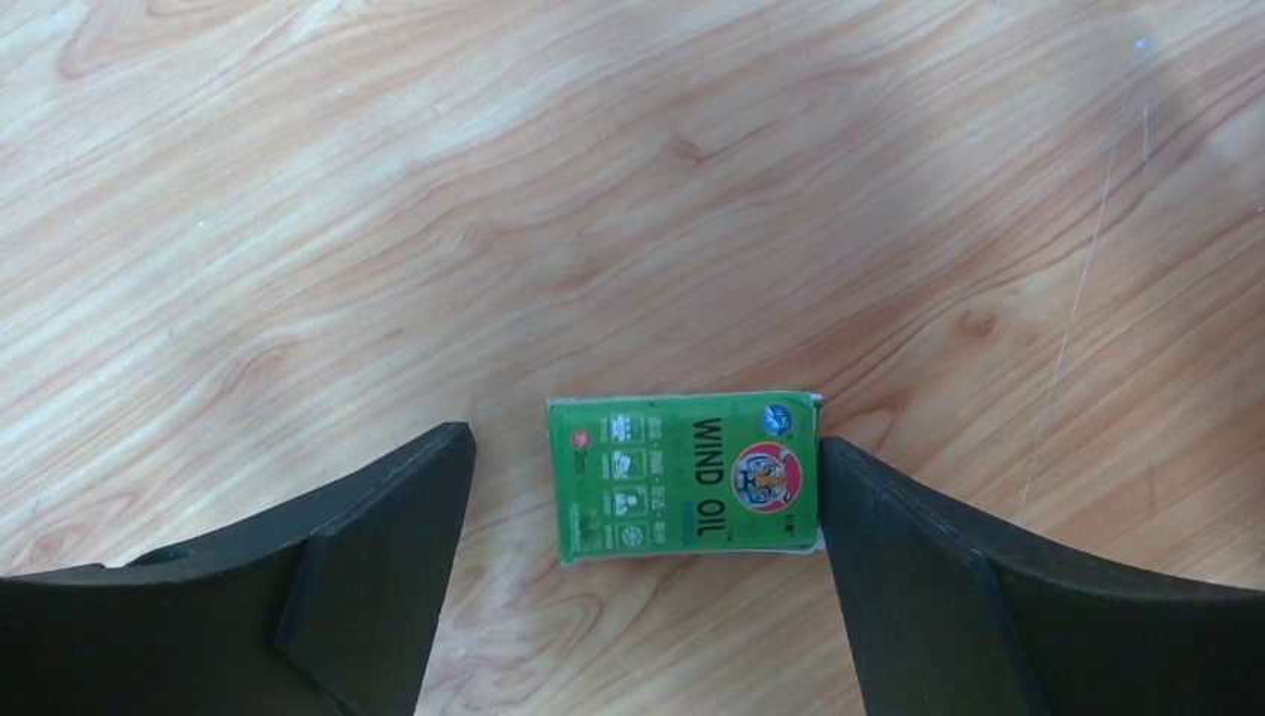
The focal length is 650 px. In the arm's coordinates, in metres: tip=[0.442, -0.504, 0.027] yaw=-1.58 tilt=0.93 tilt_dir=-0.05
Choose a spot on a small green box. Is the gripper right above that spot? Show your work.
Small green box: at (682, 469)
Spot straight below the gripper: (640, 444)
Offset right in the picture ~ 0.008 m
Offset up in the picture ~ -0.004 m
Picture right, in the arm's axes = (cos(yaw), sin(yaw)) = (cos(-1.58), sin(-1.58)) = (-0.009, -1.000)
Picture up, in the arm's axes = (-sin(yaw), cos(yaw)) = (1.000, -0.009)
Move = offset right * picture right + offset up * picture up = 0.008 * (-0.009, -1.000) + (-0.004) * (1.000, -0.009) = (-0.004, -0.008) m
Target = tip + move = (0.442, -0.504) + (-0.004, -0.008) = (0.438, -0.512) m
Distance to move = sqrt((-0.004)**2 + (-0.008)**2) = 0.009 m
Lined up (within 0.02 m)? 0.009 < 0.02, so yes
